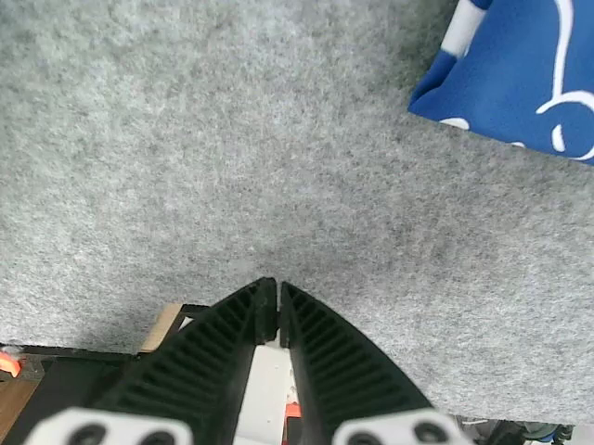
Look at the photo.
**Question:** At what distance from the camera does the surface at 324,27 appear? Tell me briefly.
**Answer:** About 0.141 m from the camera.

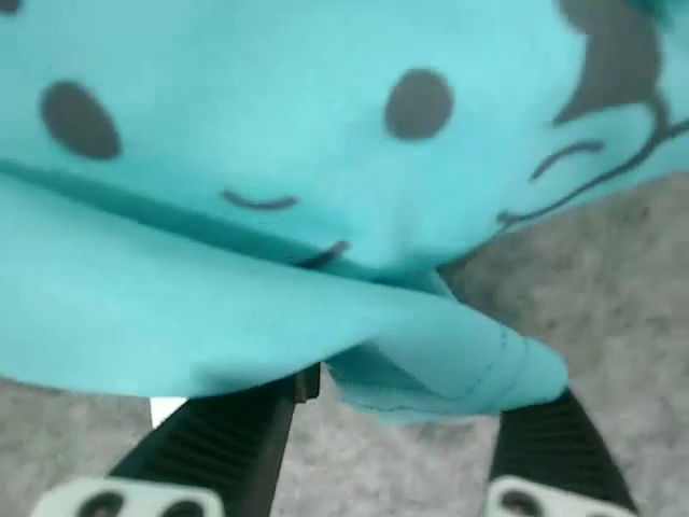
**Question:** At what distance from the camera does the surface at 531,312 appear? Tell me briefly.
**Answer:** About 0.112 m from the camera.

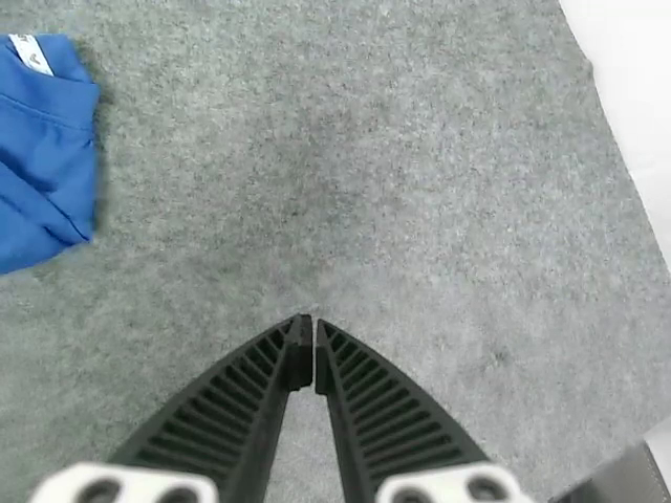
**Question:** At what distance from the camera does the surface at 474,458 appear? Tell me briefly.
**Answer:** About 0.082 m from the camera.

